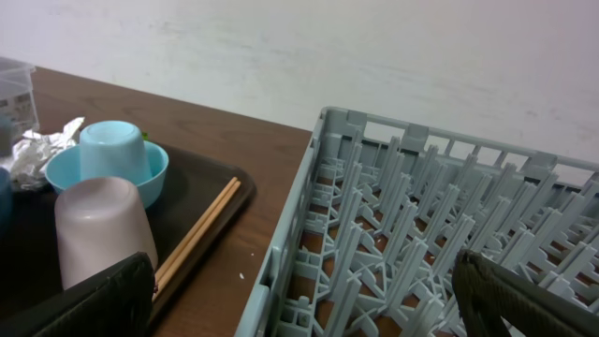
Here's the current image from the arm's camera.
**Taking the spot at pixel (x=493, y=302) as the reference, how far behind it is the spot at pixel (x=112, y=209) in depth?
A) 149 mm
B) 18 mm
C) 37 mm
D) 74 mm**
A) 149 mm

**I'm wondering how far the spot at pixel (x=112, y=209) is from the spot at pixel (x=346, y=62).
A) 685 mm
B) 1036 mm
C) 453 mm**
C) 453 mm

**Say whether the spot at pixel (x=101, y=190) is located less than 150 mm from the camera that shot this.
A) No
B) Yes**
A) No

**Distance of the spot at pixel (x=467, y=315) from the lens?
A) 135 mm
B) 82 mm**
B) 82 mm

